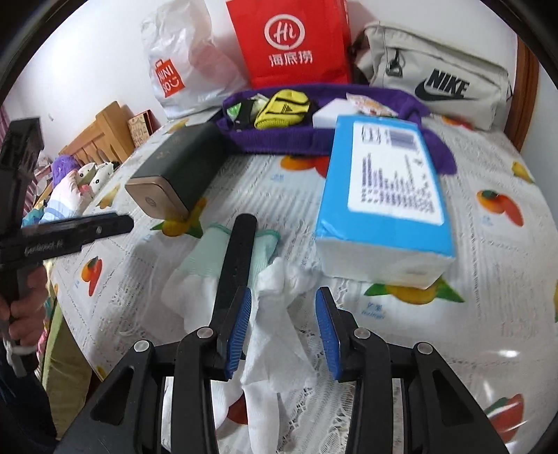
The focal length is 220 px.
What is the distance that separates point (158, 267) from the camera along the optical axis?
0.195m

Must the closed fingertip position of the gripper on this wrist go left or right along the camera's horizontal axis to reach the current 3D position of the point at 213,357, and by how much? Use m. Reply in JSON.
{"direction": "left", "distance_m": 0.027}

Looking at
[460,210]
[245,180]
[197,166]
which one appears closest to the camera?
[460,210]

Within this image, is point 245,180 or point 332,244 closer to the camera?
point 332,244

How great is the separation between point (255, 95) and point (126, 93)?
0.744 metres

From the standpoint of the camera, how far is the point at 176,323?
0.515 ft

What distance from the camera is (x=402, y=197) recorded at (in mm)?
120

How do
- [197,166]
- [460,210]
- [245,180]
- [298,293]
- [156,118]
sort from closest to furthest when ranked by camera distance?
[298,293] → [460,210] → [197,166] → [245,180] → [156,118]

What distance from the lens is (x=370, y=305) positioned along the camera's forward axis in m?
0.140

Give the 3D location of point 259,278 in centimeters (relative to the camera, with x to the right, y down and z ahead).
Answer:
(-1.5, 2.6, 13.4)

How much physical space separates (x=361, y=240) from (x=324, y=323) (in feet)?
0.160

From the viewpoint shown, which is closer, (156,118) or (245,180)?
(245,180)

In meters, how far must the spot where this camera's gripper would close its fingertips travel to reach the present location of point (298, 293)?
0.015

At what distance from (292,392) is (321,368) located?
0.085ft

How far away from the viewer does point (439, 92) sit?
0.249m

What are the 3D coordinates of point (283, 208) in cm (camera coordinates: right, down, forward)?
(-0.1, -2.8, 21.1)

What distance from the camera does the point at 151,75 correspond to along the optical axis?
14.43 inches

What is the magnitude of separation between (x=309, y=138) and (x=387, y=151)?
108 millimetres

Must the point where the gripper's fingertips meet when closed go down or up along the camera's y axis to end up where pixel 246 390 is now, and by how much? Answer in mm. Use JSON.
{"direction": "down", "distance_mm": 63}

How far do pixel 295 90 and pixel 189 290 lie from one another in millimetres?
397

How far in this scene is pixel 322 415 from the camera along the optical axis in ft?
0.342

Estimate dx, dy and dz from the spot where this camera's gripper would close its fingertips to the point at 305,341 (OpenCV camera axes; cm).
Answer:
(1.4, 3.5, 0.6)

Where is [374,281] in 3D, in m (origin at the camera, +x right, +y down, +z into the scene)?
(0.066, 0.032, 0.145)

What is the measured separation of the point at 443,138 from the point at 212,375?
1.288 ft

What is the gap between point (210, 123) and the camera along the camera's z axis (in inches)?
9.33

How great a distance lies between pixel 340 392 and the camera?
0.365 feet

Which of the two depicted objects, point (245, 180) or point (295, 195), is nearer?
point (295, 195)
